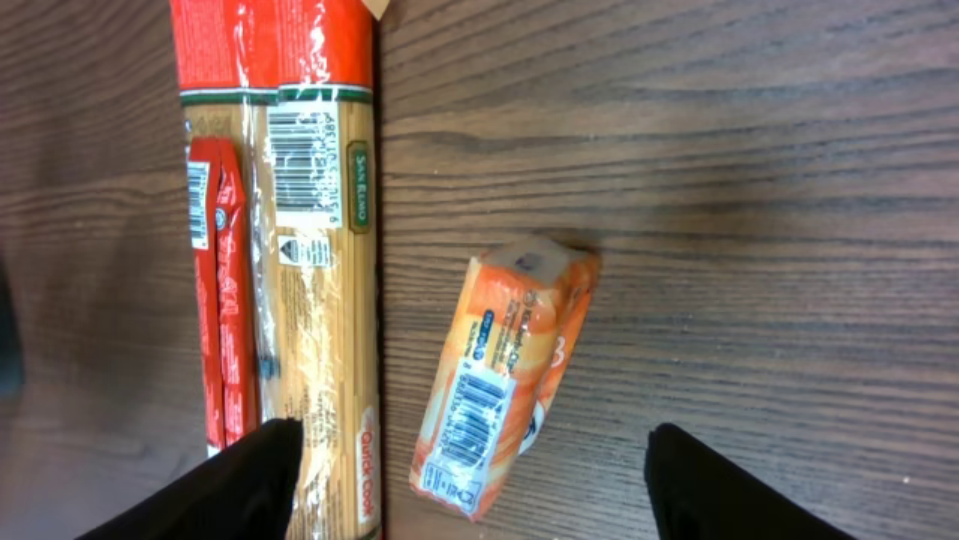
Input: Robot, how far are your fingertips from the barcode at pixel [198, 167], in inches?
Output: roughly 6.0 inches
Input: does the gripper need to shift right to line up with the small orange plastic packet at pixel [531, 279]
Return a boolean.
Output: true
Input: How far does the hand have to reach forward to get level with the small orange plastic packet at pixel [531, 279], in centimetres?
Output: roughly 3.5 centimetres
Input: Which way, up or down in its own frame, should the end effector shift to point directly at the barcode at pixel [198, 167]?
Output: up
